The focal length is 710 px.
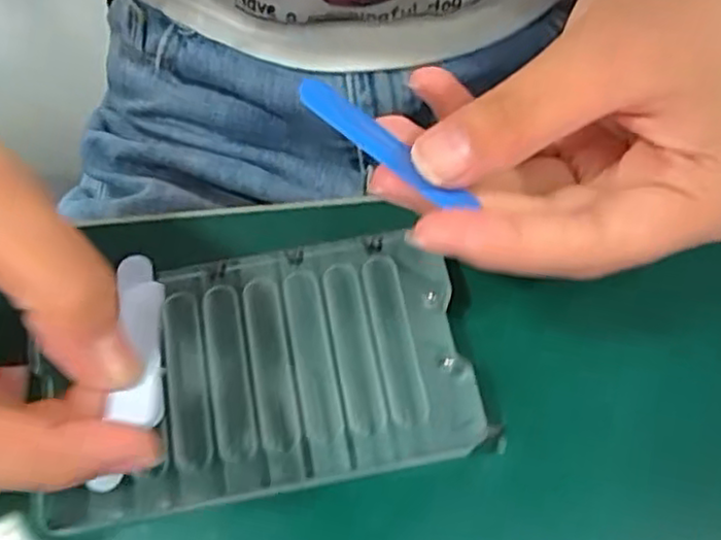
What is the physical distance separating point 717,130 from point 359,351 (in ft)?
0.348

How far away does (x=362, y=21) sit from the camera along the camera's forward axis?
0.319 metres

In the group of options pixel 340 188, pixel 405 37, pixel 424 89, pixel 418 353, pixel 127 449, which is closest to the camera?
pixel 127 449

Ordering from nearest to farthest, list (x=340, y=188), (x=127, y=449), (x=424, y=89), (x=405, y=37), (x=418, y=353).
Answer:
(x=127, y=449) < (x=424, y=89) < (x=418, y=353) < (x=405, y=37) < (x=340, y=188)

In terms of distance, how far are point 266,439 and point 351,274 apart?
2.10 inches

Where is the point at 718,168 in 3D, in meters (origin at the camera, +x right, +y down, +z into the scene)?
(0.082, -0.023, 0.162)

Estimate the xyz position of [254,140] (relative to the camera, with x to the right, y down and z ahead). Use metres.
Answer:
(-0.058, -0.071, 0.387)

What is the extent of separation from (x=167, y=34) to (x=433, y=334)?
235 mm

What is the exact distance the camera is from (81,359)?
5.98 inches

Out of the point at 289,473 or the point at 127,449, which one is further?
the point at 289,473

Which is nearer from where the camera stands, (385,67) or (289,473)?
(289,473)

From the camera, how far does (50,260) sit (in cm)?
14.7

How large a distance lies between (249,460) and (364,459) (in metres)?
0.031

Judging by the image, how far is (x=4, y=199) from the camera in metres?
0.146

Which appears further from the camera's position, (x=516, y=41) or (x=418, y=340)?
(x=516, y=41)

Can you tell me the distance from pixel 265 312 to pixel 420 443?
58 millimetres

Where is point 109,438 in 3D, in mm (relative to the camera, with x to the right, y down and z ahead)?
(-50, 34, 142)

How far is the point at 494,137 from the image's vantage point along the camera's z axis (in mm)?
160

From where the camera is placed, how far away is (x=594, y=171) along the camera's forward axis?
18.7cm

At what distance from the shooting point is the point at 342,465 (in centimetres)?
18.9

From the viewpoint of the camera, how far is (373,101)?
1.105 feet

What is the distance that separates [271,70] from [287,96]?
0.050ft

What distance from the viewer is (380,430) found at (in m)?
0.192
